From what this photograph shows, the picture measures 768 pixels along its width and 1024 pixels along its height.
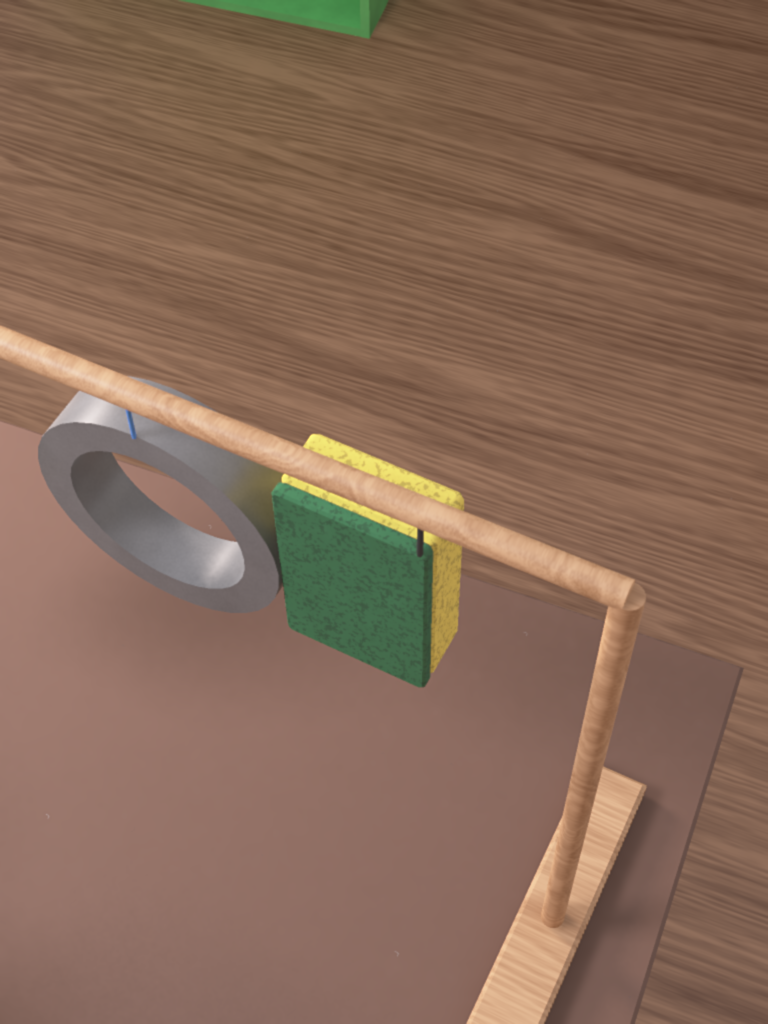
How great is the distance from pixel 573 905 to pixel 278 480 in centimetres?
27.1

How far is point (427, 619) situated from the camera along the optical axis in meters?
0.541

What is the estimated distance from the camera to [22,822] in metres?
0.739

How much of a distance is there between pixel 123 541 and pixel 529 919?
0.839 feet

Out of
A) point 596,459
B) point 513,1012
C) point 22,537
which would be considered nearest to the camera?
point 513,1012

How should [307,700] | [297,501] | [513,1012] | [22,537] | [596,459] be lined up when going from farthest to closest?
[596,459]
[22,537]
[307,700]
[513,1012]
[297,501]

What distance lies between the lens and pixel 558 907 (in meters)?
0.674

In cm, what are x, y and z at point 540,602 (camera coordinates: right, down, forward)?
(8.2, 4.7, 80.6)

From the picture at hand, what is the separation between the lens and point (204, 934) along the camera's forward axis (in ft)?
2.320

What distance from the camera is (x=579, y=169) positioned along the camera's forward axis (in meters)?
2.137

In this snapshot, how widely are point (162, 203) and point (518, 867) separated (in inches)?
60.75

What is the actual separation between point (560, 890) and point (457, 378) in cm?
131.1

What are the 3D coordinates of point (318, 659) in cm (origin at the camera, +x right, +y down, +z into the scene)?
(-3.3, 7.5, 78.8)

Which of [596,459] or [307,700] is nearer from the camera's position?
[307,700]

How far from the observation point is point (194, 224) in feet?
6.829

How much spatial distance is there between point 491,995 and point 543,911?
4.3 cm

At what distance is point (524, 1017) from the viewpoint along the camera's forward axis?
67.3 cm

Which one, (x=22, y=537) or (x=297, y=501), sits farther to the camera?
(x=22, y=537)

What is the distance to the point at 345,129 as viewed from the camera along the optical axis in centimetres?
218.6

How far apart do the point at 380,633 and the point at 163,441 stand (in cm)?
10.5

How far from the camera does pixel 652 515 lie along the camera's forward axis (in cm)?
180.8

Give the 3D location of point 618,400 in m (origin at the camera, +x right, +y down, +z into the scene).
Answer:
(0.289, -0.137, 1.906)
